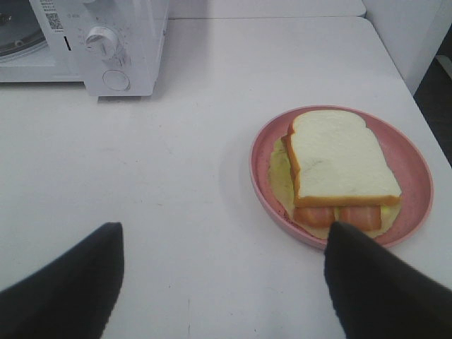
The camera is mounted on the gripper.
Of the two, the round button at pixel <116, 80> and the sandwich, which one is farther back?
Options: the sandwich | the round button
the round button
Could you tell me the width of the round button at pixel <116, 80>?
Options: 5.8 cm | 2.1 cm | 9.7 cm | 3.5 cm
3.5 cm
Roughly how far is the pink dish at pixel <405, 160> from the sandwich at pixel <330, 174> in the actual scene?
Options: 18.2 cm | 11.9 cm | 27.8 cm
11.9 cm
